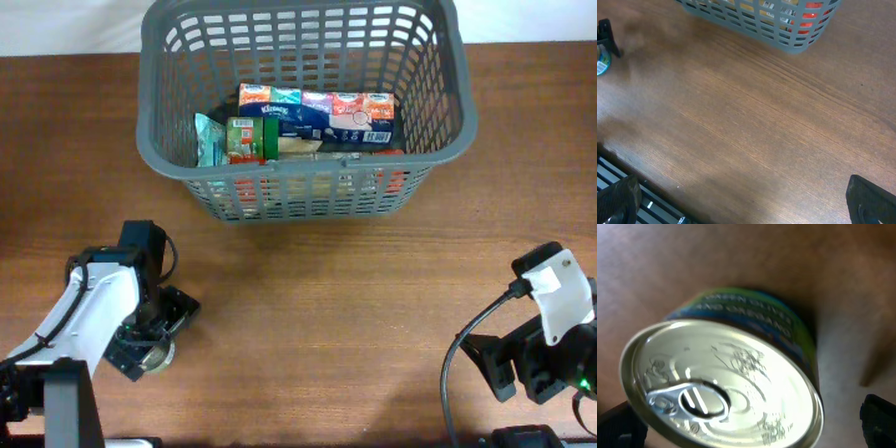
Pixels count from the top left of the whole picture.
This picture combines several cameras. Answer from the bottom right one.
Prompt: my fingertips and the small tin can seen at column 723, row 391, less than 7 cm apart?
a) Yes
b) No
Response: a)

